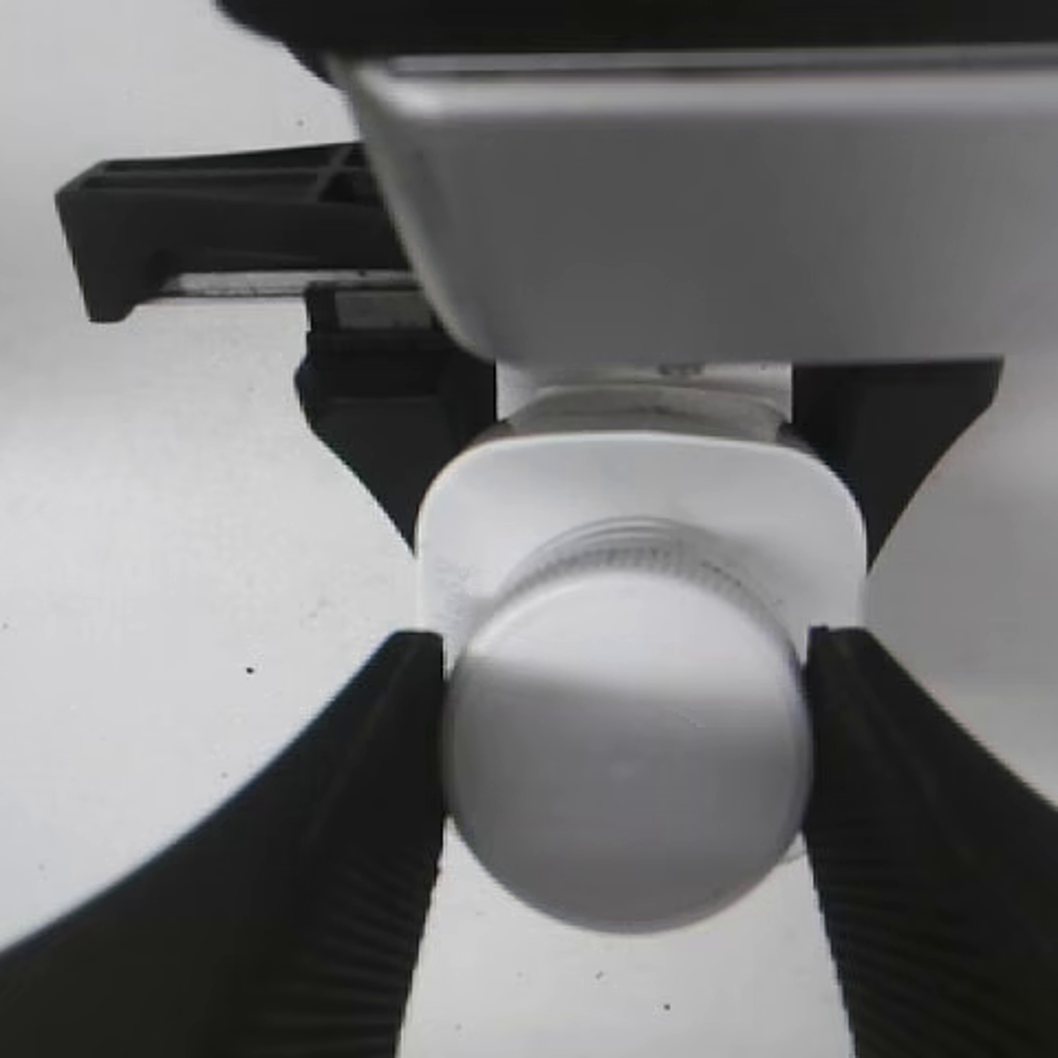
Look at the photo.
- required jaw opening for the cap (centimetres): 3.5
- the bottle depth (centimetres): 12.7
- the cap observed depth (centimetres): 10.3
